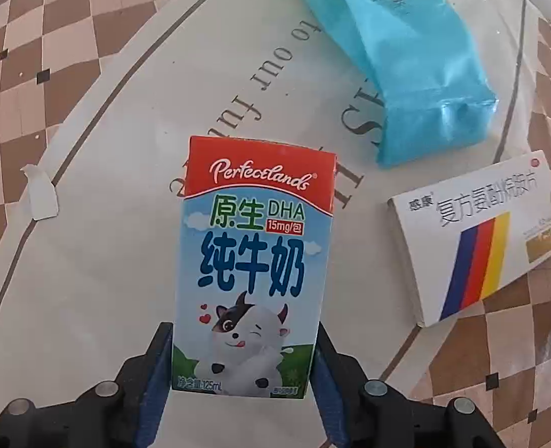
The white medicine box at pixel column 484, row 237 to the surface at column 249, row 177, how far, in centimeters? Around 13.3 cm.
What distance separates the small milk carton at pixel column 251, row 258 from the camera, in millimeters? Maybe 91 mm.
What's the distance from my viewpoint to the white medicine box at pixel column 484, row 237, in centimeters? About 14.1 cm from the camera.
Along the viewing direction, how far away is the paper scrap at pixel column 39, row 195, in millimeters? It's roughly 144 mm from the lens.
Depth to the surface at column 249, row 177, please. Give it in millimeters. That's 92 mm.
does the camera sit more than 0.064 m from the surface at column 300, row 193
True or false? true
